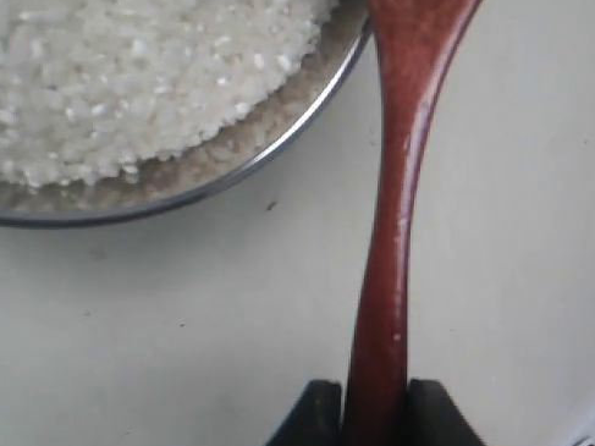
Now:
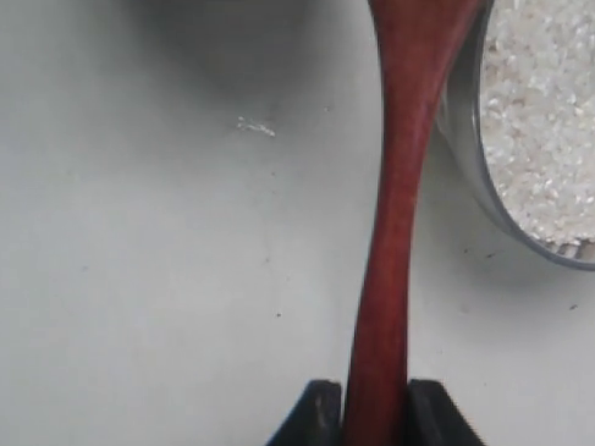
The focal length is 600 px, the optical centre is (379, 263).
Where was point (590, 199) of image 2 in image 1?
[102, 108]
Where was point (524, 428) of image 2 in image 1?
[258, 347]
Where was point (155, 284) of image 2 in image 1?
out of view
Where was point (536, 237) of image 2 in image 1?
[34, 186]
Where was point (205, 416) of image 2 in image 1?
out of view
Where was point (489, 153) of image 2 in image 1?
out of view
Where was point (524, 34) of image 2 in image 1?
out of view
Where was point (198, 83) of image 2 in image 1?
out of view
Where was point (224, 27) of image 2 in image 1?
out of view
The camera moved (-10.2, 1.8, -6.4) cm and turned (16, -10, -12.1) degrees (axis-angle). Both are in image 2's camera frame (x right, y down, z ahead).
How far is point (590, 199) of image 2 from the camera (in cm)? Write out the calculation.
Same point in image 1: (102, 108)
Lens distortion: small
Without the rotation = (102, 108) rotated by (-16, 10, 12.1) degrees = (246, 243)
Parallax in x = 246 - 590 = -344 px
Pixels from centre = 246 - 379 = -133 px
Depth = (focal length · move right - pixels from centre · move ahead) / parallax = (600 · (-10.2) - (-133) · (-6.4)) / (-344) = (-6120 - 851.2) / (-344) = -6971.2 / (-344) = 20.3 cm
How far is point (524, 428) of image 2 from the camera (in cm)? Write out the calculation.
Same point in image 1: (258, 347)
Lens distortion: small
Without the rotation = (258, 347) rotated by (-16, 10, 12.1) degrees = (325, 506)
Parallax in x = 325 - 524 = -199 px
Pixels from centre = 325 - 379 = -54 px
Depth = (focal length · move right - pixels from centre · move ahead) / parallax = (600 · (-10.2) - (-54) · (-6.4)) / (-199) = (-6120 - 345.6) / (-199) = -6465.6 / (-199) = 32.5 cm
